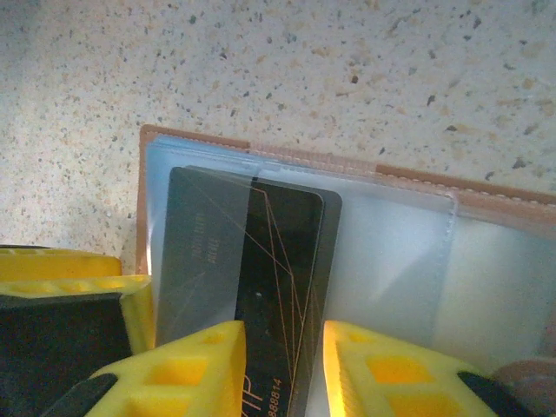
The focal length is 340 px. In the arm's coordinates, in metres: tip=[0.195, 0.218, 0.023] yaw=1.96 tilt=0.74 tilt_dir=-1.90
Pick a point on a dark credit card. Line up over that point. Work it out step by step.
Dark credit card: pixel (291, 261)
Going straight down, the gripper lands at: (299, 330)
Gap right in the image ≈ -0.002 m
Gap up in the image ≈ 0.020 m
Image right, in the arm's axes = (cos(yaw), sin(yaw)) = (cos(1.96), sin(1.96)) = (-0.379, 0.925)
Image up, in the arm's axes = (-sin(yaw), cos(yaw)) = (-0.925, -0.379)
Move = gap right × image right + gap up × image up = -0.002 × (-0.379, 0.925) + 0.020 × (-0.925, -0.379) = (-0.018, -0.009) m
Goal = tip + move = (0.195, 0.218) + (-0.018, -0.009) = (0.177, 0.209) m
Distance to move = √((-0.018)² + (-0.009)²) = 0.02012 m
Lined up already (within 0.02 m)? 0.02012 ≥ 0.02, so no
